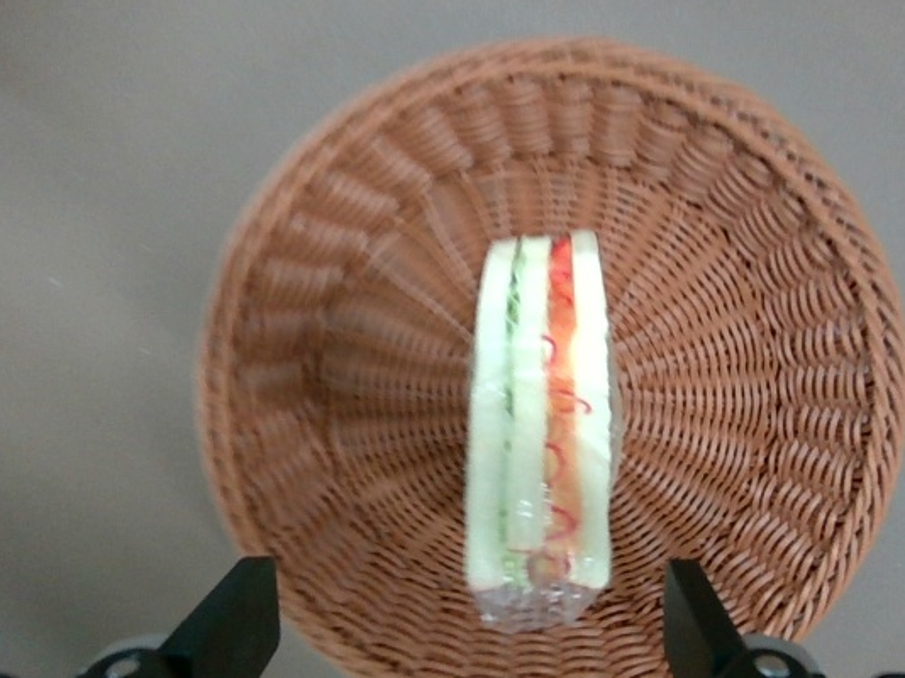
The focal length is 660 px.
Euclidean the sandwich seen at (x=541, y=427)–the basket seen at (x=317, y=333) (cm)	14.6
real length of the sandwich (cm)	13.9
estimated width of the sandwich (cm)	4.7
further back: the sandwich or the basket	basket
